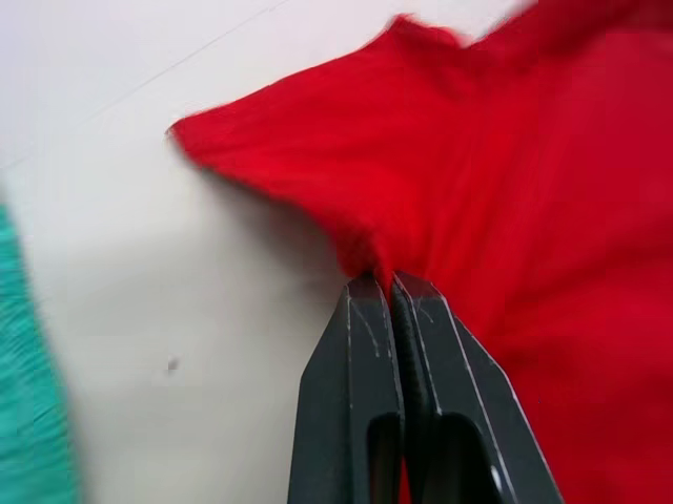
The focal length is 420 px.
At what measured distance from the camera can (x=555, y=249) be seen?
0.395 ft

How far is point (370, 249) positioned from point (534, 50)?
0.137 metres

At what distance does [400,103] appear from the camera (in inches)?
6.33

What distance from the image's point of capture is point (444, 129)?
154mm

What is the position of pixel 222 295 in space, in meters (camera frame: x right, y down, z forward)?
(-0.032, 0.013, 0.117)

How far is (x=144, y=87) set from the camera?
191mm

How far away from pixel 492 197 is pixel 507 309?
41 mm

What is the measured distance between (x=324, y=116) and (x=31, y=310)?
0.111m

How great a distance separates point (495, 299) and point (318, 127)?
0.283 ft

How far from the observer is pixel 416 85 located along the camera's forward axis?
0.166 metres

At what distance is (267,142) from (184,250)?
47 millimetres

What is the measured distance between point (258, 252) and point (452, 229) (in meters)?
0.058

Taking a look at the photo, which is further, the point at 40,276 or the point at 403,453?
the point at 40,276

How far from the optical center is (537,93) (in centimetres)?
16.6

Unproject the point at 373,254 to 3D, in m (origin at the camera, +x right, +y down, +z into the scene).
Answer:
(0.009, 0.001, 0.096)

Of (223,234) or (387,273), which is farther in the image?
(223,234)

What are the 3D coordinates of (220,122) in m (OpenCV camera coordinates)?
(-0.042, -0.047, 0.152)

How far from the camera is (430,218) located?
0.123 meters

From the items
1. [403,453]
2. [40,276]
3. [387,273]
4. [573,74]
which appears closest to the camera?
[403,453]

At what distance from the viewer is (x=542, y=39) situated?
176 mm

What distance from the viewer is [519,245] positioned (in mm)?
119

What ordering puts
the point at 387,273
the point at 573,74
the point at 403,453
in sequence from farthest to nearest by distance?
1. the point at 573,74
2. the point at 387,273
3. the point at 403,453

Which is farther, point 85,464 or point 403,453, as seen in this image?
point 85,464
